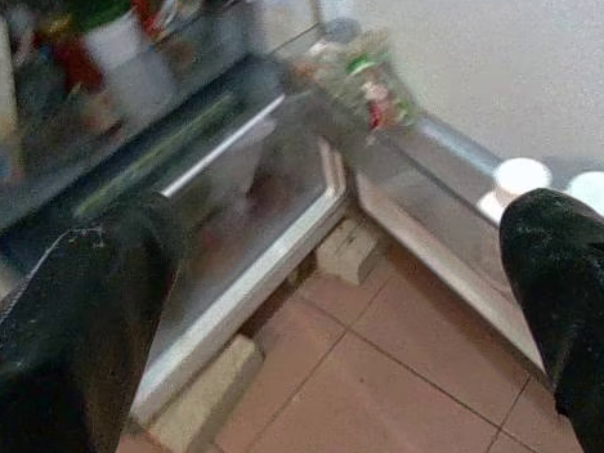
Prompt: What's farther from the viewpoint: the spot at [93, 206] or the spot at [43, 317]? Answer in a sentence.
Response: The spot at [93, 206] is further away.

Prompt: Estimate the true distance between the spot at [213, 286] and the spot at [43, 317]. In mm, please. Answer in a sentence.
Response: I get 791 mm.

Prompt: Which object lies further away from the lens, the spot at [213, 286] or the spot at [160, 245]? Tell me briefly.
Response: The spot at [213, 286].

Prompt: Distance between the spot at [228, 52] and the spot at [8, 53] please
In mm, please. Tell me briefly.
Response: Estimated: 320 mm.

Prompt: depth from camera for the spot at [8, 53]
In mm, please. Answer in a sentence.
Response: It's roughly 565 mm from the lens.

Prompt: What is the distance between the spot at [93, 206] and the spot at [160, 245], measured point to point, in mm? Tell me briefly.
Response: Somewhere around 630 mm.

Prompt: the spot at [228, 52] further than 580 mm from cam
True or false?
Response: true

